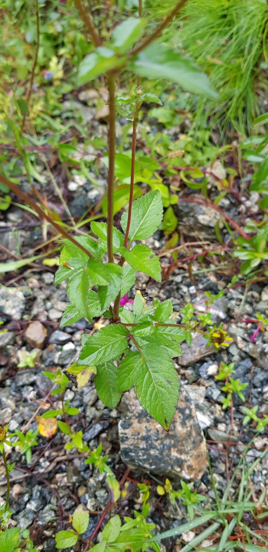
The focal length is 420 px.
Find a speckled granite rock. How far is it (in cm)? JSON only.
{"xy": [160, 442], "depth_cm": 50.0}
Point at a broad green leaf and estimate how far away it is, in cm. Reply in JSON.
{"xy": [171, 69], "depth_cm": 21.2}
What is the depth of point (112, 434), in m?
0.541
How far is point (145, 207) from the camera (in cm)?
40.3
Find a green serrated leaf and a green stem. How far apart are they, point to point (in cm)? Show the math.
Green serrated leaf: pixel (157, 384), depth ≈ 38.9 cm
Green stem: pixel (110, 166), depth ≈ 27.7 cm
Difference across the image ≈ 17.6 cm
Depth difference = 38.9 - 27.7 = 11.2 cm
Straight-line distance = sqrt(difference across the image^2 + depth difference^2) = sqrt(17.6^2 + 11.2^2) = 20.9 cm
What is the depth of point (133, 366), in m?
0.400
